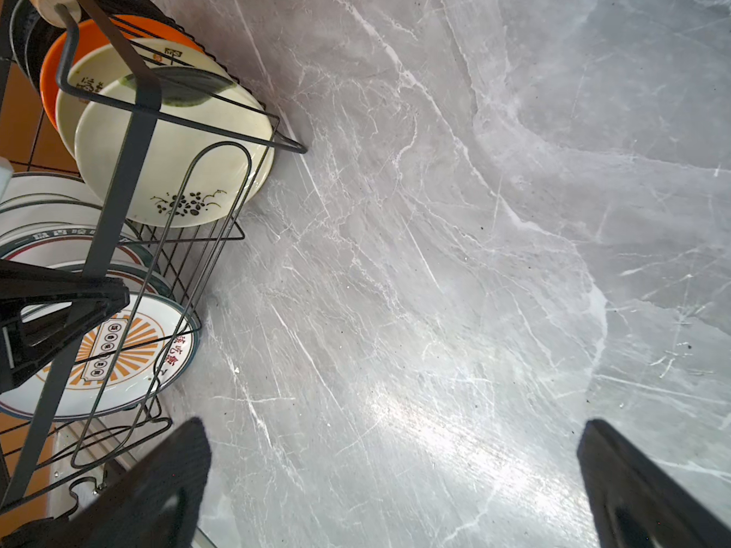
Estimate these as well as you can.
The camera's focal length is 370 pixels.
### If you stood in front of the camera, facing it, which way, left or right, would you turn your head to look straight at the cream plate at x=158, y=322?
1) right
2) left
1) right

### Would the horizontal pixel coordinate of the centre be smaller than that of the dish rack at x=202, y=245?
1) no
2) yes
1) no

